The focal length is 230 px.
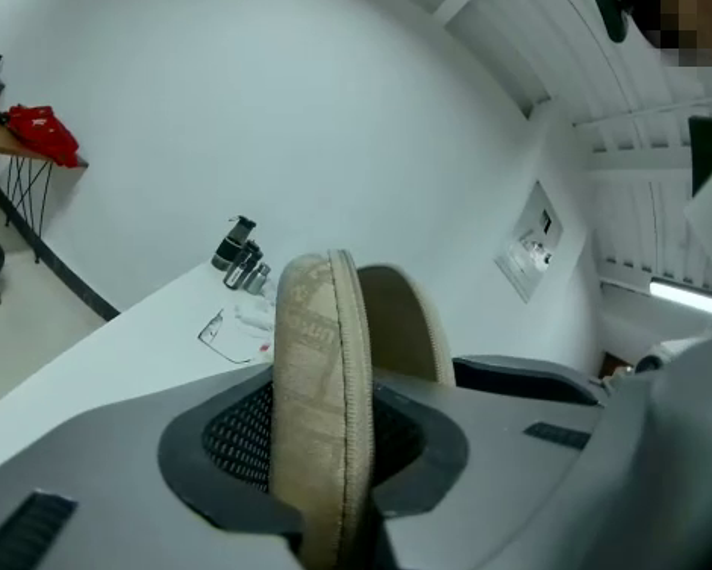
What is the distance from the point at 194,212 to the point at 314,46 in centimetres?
108.5

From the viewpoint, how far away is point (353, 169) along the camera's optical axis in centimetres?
105.0

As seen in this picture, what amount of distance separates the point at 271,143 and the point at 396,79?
2.547 ft

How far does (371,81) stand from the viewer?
93.8cm

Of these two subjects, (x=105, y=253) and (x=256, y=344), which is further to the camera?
(x=105, y=253)

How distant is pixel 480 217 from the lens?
1.32 metres

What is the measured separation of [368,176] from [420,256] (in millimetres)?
518

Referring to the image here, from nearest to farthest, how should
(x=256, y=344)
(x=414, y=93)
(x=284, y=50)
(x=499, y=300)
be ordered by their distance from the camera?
1. (x=256, y=344)
2. (x=284, y=50)
3. (x=414, y=93)
4. (x=499, y=300)

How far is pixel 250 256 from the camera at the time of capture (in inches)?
30.58

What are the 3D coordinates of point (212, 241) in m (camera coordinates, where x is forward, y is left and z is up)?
(0.966, 0.698, 0.202)

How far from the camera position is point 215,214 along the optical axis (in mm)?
931

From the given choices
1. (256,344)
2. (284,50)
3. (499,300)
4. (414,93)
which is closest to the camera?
(256,344)

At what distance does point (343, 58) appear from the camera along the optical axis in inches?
33.79

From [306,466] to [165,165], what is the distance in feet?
4.29

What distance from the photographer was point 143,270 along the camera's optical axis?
35.18 inches

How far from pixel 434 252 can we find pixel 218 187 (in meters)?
1.19

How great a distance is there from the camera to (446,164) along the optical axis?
117.6 centimetres

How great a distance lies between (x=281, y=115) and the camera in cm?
87.6

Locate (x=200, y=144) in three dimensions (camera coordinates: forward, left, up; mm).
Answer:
(803, 724, 668)

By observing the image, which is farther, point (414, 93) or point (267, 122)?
point (414, 93)

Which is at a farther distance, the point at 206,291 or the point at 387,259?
the point at 387,259

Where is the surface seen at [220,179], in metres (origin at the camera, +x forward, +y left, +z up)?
(0.887, 0.633, 0.498)

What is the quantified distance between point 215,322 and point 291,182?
0.74m
